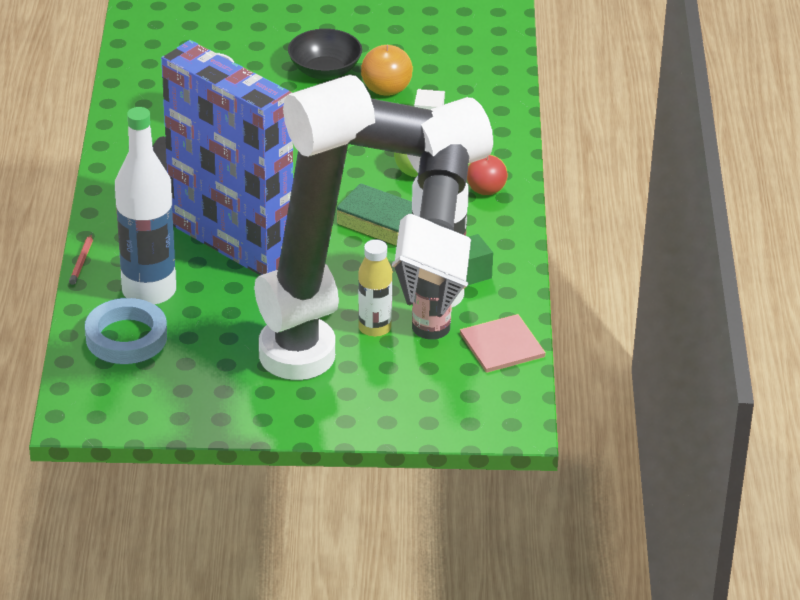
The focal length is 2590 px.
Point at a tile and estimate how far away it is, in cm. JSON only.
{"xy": [502, 343], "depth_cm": 355.7}
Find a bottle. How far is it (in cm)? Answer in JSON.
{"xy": [144, 217], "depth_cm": 352.3}
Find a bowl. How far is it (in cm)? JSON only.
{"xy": [325, 53], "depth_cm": 409.5}
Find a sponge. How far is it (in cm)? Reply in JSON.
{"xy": [373, 212], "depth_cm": 374.0}
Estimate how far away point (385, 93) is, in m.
4.00
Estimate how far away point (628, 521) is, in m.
4.53
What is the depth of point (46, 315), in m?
4.94
